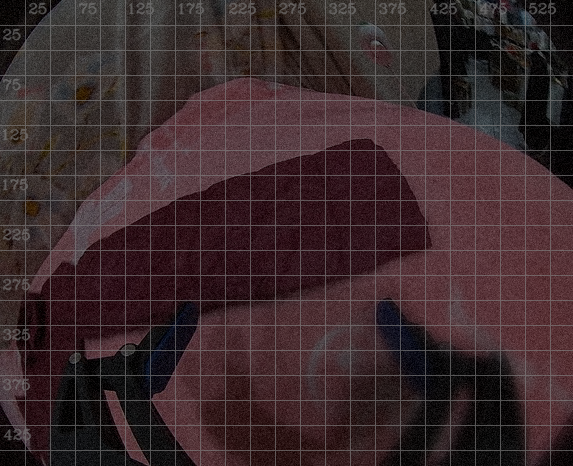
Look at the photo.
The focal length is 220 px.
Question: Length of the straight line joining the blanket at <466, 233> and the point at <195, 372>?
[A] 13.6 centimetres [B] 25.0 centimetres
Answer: [B]

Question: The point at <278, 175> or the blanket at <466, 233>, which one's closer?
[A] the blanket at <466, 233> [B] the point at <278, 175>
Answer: [A]

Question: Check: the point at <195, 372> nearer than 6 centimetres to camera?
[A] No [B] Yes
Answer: [A]

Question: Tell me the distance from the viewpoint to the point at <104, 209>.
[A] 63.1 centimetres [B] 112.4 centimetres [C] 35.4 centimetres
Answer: [C]

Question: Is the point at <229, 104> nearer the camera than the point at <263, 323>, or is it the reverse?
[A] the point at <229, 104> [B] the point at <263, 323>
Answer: [B]

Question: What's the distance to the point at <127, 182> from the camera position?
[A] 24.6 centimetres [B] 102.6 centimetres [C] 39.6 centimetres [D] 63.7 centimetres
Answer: [C]

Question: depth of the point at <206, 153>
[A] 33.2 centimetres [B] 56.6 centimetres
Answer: [A]

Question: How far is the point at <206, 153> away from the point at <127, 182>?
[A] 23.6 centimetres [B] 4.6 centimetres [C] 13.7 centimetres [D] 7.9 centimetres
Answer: [A]

